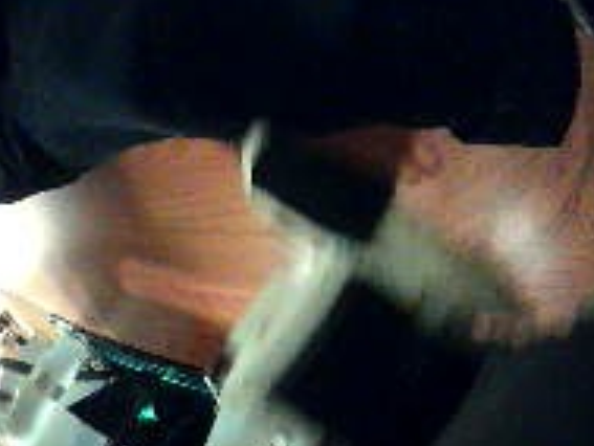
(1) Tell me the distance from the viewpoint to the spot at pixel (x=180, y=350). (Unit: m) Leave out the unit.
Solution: 0.184
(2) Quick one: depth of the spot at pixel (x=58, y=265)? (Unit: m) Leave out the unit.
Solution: 0.146
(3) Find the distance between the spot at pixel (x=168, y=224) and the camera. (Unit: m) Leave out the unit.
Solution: 0.111
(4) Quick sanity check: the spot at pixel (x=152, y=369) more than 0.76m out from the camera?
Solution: no
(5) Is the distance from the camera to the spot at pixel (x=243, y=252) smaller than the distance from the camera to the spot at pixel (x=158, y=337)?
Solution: yes
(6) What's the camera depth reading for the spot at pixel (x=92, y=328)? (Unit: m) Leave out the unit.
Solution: 0.205
